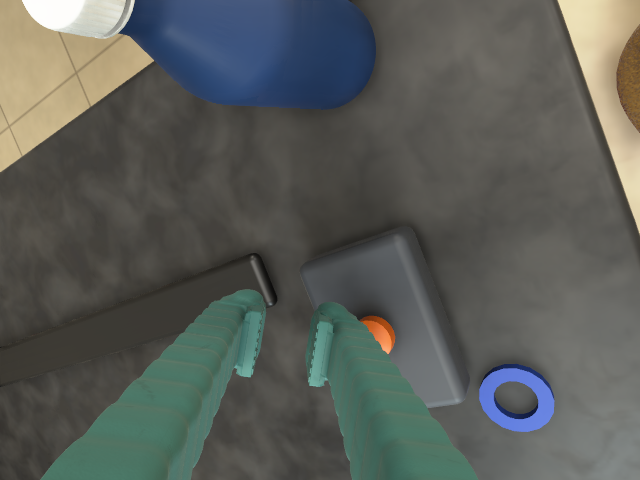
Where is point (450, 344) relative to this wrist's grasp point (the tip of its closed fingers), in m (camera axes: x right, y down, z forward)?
(0.113, 0.013, 0.032)

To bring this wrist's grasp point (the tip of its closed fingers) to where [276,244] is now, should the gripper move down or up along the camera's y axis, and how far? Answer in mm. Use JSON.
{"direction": "up", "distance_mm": 57}

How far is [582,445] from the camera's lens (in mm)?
328

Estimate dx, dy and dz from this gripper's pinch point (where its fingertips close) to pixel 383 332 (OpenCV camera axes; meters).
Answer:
(0.065, 0.003, 0.023)

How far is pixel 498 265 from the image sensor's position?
12.75 inches

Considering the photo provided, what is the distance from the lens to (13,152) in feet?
6.098

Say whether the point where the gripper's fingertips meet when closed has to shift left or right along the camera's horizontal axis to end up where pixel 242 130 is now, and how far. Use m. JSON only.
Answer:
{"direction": "left", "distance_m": 0.042}

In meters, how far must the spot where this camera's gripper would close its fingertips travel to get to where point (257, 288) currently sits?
0.109

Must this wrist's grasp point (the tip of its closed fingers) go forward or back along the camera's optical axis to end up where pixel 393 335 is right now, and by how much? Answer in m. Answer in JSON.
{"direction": "forward", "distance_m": 0.029}

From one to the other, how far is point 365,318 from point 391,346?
2.6 centimetres

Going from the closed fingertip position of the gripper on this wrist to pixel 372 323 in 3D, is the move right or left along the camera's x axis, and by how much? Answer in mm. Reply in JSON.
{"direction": "right", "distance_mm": 58}

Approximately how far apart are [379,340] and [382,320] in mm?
15

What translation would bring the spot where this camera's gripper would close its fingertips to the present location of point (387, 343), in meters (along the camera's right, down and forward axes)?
(0.068, 0.010, 0.023)

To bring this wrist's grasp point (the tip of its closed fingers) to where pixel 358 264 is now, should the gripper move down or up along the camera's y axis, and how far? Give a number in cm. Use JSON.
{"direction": "up", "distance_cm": 4.3}

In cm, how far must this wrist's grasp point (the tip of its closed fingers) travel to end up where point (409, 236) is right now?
10.9

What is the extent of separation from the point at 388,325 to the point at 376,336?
12 mm

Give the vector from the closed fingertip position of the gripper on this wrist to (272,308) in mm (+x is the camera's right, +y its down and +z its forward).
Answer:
(-20, 0, 118)

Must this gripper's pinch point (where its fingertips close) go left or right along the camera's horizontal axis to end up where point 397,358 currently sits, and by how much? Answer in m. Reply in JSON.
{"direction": "right", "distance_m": 0.077}

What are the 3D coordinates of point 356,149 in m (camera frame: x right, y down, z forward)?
(0.027, -0.068, 0.348)

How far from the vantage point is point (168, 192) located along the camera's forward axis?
1.424 feet
